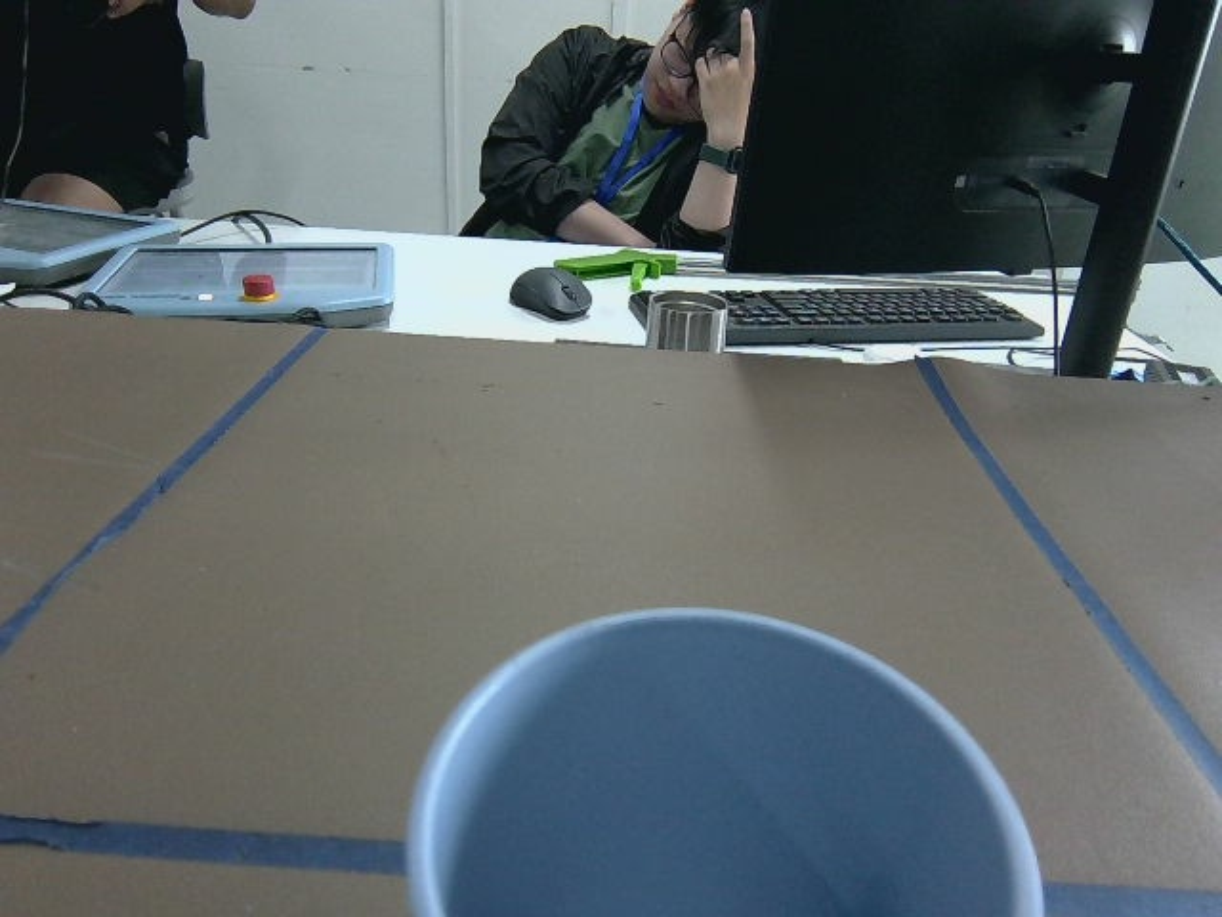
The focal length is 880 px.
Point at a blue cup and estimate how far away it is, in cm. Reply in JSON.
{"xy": [760, 768], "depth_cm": 16.8}
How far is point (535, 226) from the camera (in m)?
1.405
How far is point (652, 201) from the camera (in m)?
1.421
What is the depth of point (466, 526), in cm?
38.4
